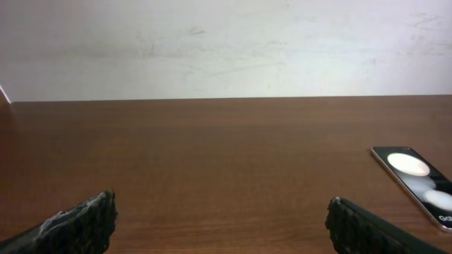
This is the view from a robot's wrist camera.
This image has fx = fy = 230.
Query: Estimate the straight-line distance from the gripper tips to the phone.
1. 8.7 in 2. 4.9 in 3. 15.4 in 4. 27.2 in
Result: 3
